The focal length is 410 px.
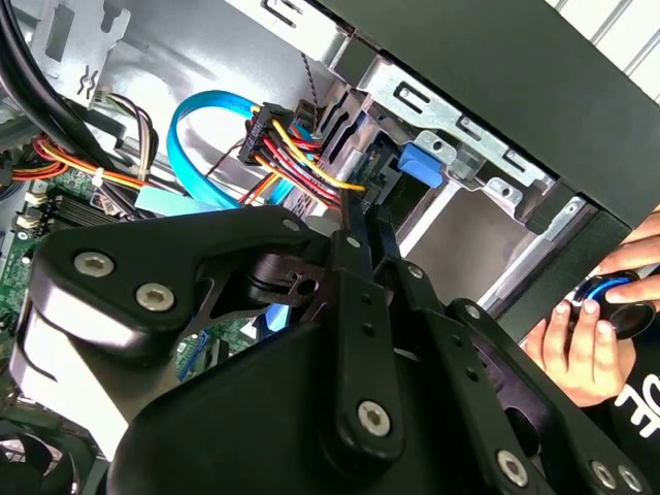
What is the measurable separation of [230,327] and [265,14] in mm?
286

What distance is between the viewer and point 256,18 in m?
0.115

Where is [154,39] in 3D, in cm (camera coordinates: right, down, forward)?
(-11.3, -13.3, 26.2)

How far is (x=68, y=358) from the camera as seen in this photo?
0.067 m

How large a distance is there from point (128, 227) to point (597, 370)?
430 millimetres

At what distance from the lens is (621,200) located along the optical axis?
150mm

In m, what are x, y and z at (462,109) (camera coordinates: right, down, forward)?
(0.043, -0.044, 0.132)

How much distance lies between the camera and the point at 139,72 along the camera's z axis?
10.66 inches

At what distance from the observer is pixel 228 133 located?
0.295 metres

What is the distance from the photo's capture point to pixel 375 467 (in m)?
0.060

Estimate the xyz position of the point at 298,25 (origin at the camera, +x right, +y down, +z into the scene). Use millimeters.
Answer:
(-9, -64, 117)

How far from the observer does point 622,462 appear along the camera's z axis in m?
0.083

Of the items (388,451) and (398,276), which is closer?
(388,451)

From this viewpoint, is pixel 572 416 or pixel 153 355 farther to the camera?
pixel 572 416

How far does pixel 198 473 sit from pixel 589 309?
16.00 inches

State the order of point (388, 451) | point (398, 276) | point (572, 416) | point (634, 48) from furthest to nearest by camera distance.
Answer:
point (634, 48) > point (398, 276) > point (572, 416) > point (388, 451)

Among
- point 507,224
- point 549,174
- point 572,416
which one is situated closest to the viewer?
point 572,416

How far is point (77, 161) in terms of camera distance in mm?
195

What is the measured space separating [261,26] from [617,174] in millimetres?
223

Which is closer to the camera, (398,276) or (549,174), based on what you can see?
(398,276)

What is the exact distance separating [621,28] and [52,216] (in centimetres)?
42.3

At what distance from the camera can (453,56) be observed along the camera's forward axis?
0.121 meters

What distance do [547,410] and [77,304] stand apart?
0.097 m
